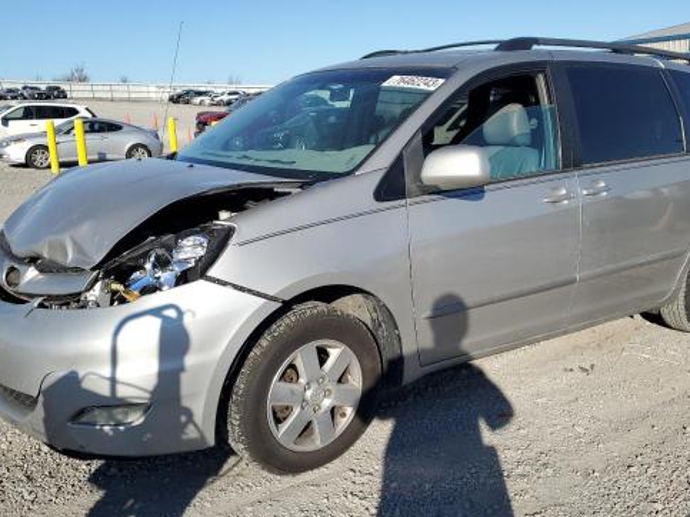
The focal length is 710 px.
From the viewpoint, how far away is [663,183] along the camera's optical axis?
4278 mm

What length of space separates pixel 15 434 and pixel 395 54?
3.09 m

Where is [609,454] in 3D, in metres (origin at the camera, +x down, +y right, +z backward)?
(0.93, 1.25, -3.33)

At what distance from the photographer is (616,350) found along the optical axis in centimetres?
465

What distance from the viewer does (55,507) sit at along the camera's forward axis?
114 inches

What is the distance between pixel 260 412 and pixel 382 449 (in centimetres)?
76

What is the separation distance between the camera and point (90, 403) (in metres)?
2.67

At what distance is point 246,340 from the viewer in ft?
9.25

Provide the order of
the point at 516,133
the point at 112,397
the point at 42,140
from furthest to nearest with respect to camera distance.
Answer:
the point at 42,140
the point at 516,133
the point at 112,397

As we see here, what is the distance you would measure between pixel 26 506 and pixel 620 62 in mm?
4021

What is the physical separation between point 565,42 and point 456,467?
2656mm

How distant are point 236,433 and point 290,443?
0.89ft

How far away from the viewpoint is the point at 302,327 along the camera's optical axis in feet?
9.65

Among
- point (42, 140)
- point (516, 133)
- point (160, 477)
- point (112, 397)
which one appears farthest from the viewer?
point (42, 140)

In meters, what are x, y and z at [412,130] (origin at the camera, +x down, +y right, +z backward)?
(-0.61, 0.32, -3.38)

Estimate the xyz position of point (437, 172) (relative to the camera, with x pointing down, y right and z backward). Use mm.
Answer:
(-395, 424, -3235)

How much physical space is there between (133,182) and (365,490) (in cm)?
176

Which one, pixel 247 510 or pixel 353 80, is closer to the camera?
pixel 247 510

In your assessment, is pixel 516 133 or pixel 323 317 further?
pixel 516 133

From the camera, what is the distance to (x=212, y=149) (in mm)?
4104

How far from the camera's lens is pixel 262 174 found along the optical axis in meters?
3.46

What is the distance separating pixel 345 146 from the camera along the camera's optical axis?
11.7ft
